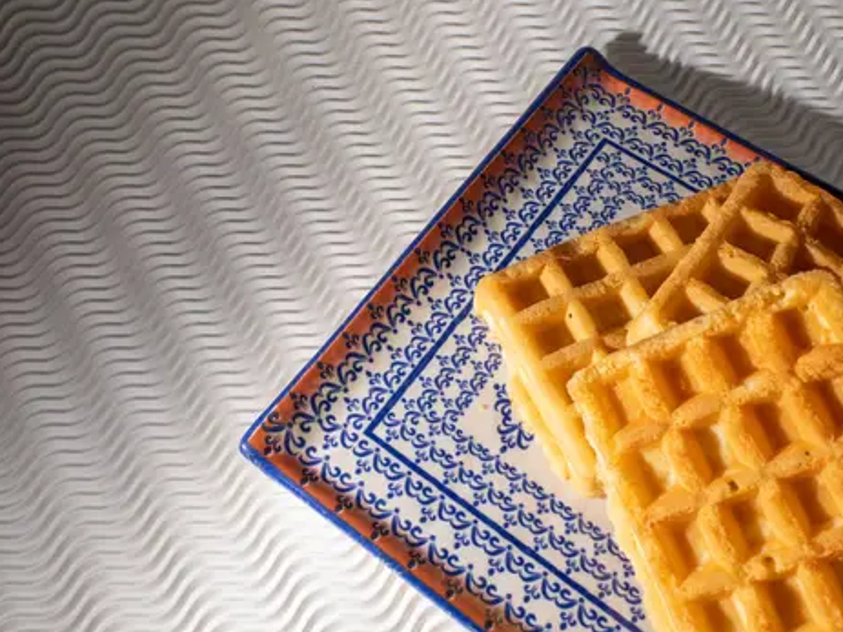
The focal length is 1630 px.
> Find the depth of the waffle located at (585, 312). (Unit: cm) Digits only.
46.2
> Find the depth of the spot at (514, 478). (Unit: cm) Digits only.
46.8
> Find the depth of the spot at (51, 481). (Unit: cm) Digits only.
49.1
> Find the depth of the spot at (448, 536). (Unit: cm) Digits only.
45.9
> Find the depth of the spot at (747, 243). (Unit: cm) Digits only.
47.3
